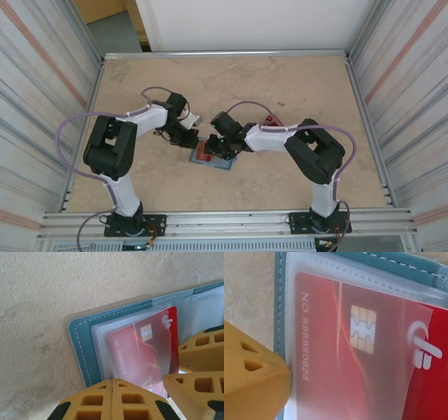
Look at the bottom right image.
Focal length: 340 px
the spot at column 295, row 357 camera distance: 11 cm.
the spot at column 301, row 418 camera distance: 11 cm.
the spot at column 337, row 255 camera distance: 10 cm.
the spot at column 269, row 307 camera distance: 13 cm.
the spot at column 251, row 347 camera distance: 11 cm.
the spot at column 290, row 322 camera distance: 11 cm.
